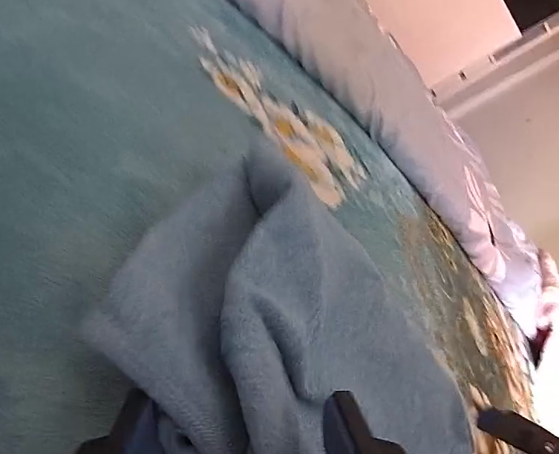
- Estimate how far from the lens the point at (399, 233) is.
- about 486 millimeters
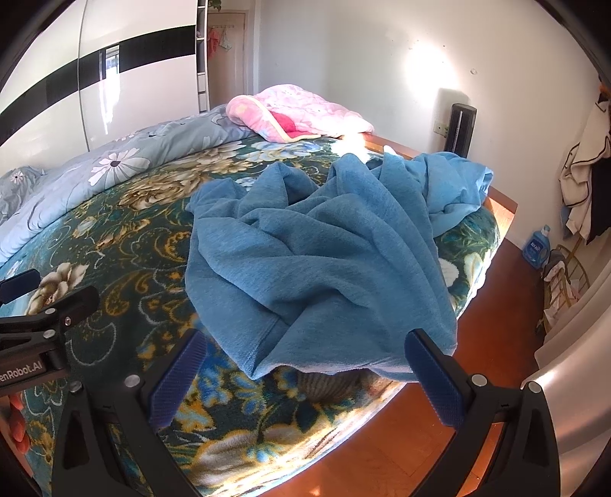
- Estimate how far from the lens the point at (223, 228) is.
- about 190 millimeters
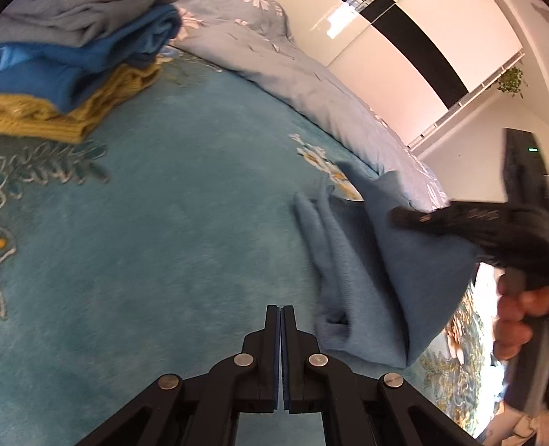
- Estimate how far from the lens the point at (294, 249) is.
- about 233 millimeters
